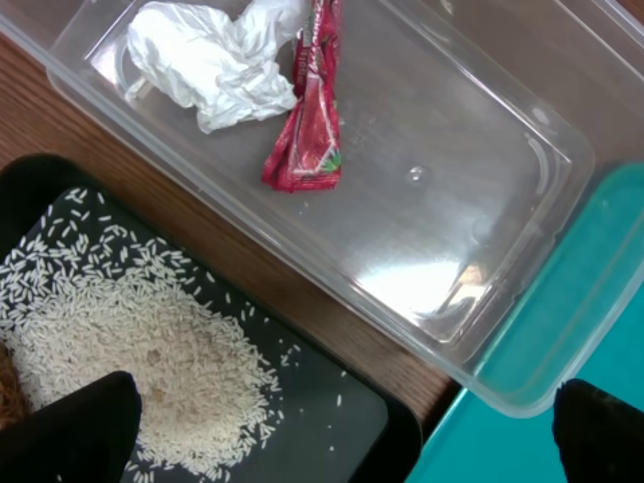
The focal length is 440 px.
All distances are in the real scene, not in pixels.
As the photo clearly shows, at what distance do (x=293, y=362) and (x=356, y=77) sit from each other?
0.627 ft

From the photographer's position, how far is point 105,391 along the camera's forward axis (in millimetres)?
85

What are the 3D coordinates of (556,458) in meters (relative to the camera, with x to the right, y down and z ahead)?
(0.160, 0.148, 0.284)

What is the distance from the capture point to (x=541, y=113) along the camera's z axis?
29.2cm

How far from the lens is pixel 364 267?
28.4 cm

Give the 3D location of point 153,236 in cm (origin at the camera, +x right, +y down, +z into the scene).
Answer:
(-10.3, -0.3, 27.4)

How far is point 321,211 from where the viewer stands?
0.28m

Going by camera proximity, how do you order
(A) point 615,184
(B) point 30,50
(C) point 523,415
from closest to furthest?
(C) point 523,415, (B) point 30,50, (A) point 615,184

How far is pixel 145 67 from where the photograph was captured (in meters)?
0.24

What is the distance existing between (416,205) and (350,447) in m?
0.16

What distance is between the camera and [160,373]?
267 mm

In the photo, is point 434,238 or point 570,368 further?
point 434,238

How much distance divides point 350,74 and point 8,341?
0.870ft

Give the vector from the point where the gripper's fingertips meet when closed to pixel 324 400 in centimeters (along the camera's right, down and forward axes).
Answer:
(-0.4, 6.7, 18.1)

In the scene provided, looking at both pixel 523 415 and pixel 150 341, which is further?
pixel 150 341

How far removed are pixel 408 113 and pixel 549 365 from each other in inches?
7.05

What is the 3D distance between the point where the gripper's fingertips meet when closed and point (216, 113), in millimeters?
176

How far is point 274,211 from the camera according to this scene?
28.1 centimetres

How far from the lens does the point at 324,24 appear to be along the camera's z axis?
23.9cm

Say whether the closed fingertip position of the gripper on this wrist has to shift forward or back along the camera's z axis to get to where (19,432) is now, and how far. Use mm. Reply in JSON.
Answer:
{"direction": "back", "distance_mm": 27}

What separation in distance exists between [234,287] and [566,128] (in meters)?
0.25

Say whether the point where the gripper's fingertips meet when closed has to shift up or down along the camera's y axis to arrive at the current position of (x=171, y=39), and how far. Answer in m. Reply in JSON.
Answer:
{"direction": "up", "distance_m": 0.137}

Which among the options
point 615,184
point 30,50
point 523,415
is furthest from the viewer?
point 615,184

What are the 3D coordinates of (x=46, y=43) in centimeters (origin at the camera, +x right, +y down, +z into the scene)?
(-16.6, -12.0, 27.2)

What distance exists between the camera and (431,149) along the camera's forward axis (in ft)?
0.95

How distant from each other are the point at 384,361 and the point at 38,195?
0.23 metres
